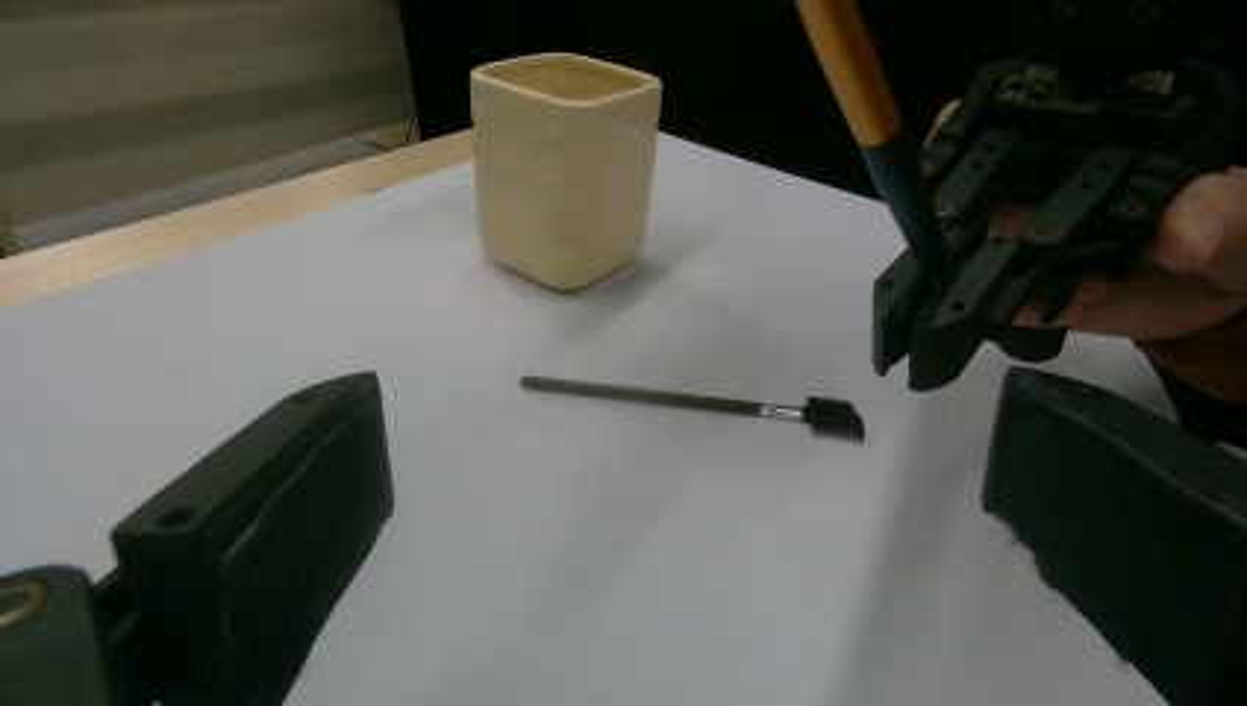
Prompt: Teleop here, how wide is the cream square cup so I can set the jaws? A rough figure will do.
Response: 10cm.

Prompt: Can you estimate how long the cream square cup is? A rough figure will do.
Response: 14cm.

